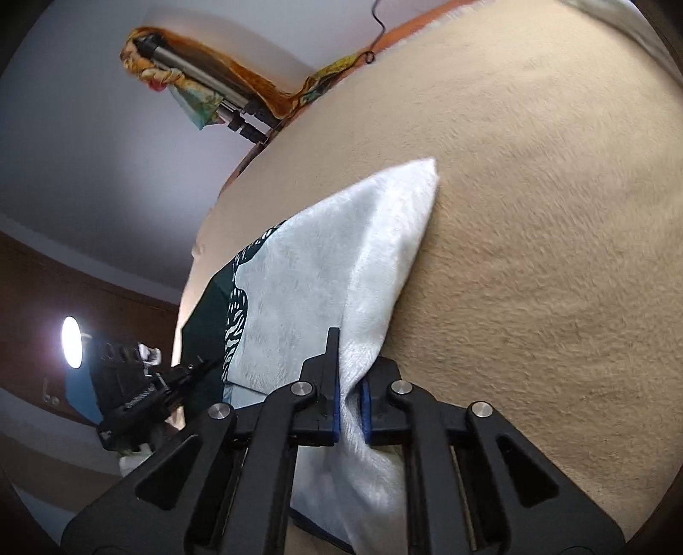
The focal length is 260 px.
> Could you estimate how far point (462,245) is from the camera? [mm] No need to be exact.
121mm, roughly.
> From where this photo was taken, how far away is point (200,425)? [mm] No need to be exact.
55mm from the camera.
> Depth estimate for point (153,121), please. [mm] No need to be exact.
Its depth is about 376mm.
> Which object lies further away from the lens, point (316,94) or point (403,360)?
Point (316,94) is further away.
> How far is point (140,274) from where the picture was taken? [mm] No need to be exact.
It's 1196mm away.
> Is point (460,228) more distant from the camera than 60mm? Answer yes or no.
Yes
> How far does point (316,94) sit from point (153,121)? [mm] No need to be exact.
roughly 378mm
